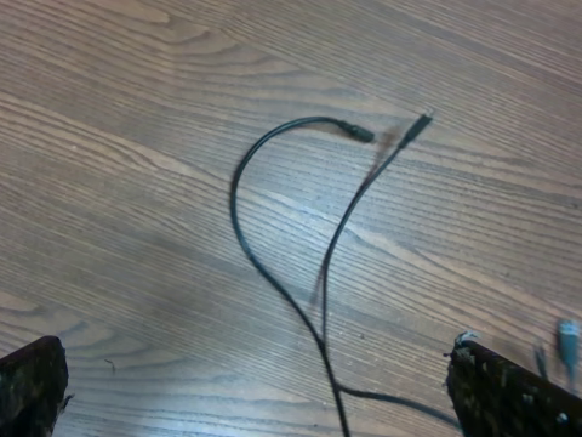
Prompt: How far does the paler plug at (420, 119) lie from the point of view of this shot?
Options: 6.9 cm | 38.7 cm | 12.3 cm | 21.8 cm
Response: 38.7 cm

Prompt: How far does the dark plug at (358, 131) lie from the point of view of this shot?
Options: 22.2 cm | 37.5 cm
Response: 37.5 cm

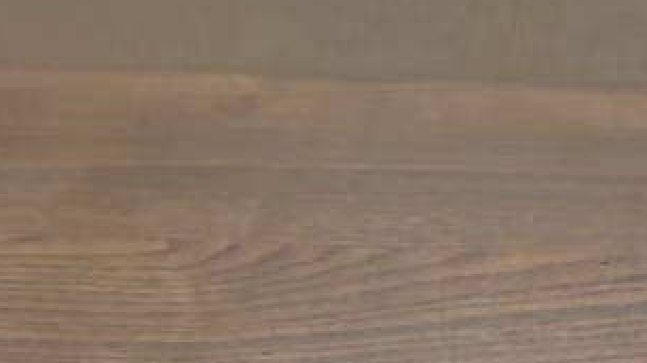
Prompt: How far does the point at (176, 281) lie from the point of view of this shot?
Options: 73.4 cm | 37.4 cm
Response: 37.4 cm

Prompt: How far does the point at (434, 165) lie from the point of view of this shot?
Options: 48.6 cm | 27.1 cm
Response: 48.6 cm

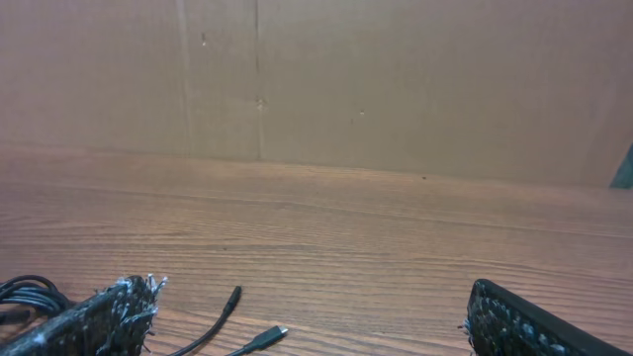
Prompt: How far does the cardboard wall at (397, 80) lie from the point of view of this shot?
Options: 56.2 cm | 97.5 cm
Response: 56.2 cm

Prompt: How far does the point at (61, 201) lie from the point of view of this shot?
Options: 49.0 cm | 25.9 cm
Response: 49.0 cm

